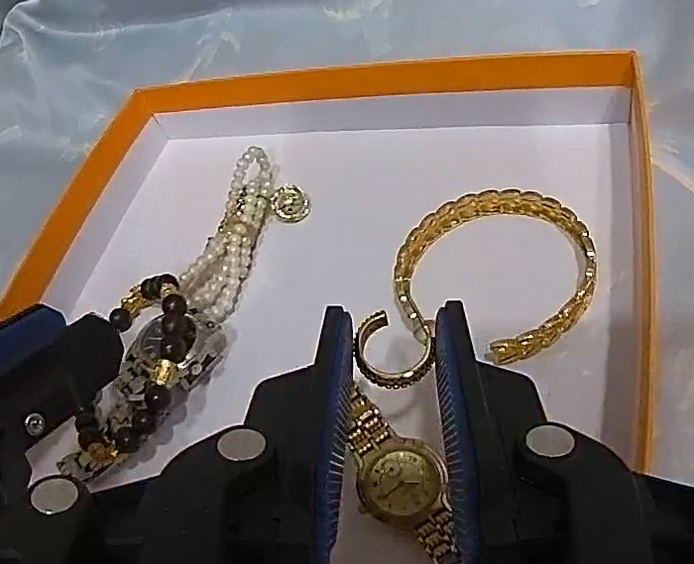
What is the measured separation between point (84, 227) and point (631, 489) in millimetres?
223

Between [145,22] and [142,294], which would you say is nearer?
[142,294]

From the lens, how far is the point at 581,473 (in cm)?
7.4

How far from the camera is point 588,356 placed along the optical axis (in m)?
0.155

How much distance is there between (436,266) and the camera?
18.7cm

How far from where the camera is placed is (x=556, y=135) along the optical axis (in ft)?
0.642

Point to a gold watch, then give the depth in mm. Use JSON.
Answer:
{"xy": [402, 477], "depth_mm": 147}

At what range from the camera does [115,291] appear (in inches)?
8.99

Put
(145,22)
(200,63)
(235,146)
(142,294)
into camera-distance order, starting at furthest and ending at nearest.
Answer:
(145,22) → (200,63) → (235,146) → (142,294)

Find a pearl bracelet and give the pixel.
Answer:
[244, 224]

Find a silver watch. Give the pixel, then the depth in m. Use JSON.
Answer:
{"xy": [197, 357], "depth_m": 0.185}

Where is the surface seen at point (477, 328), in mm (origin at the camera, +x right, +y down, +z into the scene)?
(37, 14, 171)

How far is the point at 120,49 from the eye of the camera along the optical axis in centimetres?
30.6

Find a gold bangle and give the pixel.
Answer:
[491,203]

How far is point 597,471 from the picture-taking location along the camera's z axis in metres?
0.073

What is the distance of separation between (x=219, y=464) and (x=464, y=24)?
0.192 m

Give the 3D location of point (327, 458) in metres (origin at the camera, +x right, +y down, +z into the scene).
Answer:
(-0.003, 0.025, 0.085)

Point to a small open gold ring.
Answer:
(386,383)

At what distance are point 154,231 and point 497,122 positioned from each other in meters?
0.140

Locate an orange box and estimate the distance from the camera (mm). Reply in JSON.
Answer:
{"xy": [392, 74], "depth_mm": 204}

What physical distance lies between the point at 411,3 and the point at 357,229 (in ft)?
0.317

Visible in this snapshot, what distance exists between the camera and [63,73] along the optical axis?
32.0cm

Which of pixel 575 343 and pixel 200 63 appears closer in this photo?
pixel 575 343
